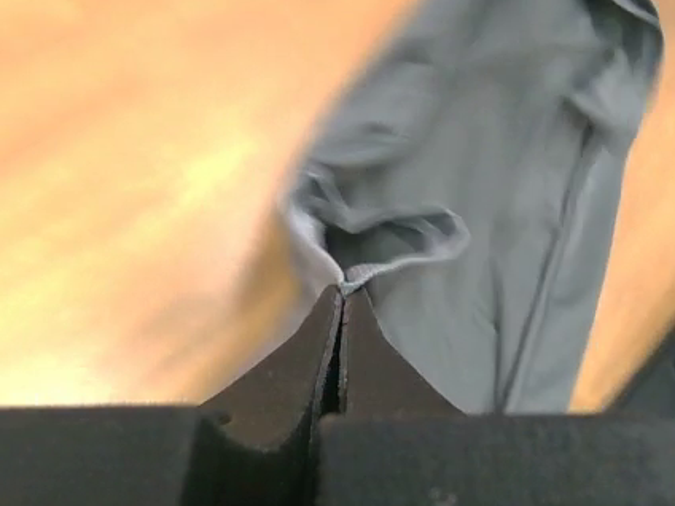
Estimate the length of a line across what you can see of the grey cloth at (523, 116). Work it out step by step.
True span ~ 24.1 cm
Endpoints: (360, 75), (629, 144)
Span in pixels = sqrt((629 - 360)**2 + (144 - 75)**2) = 278 px
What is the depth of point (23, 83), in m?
0.423
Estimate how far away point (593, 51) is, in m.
0.559
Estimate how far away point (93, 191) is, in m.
0.413
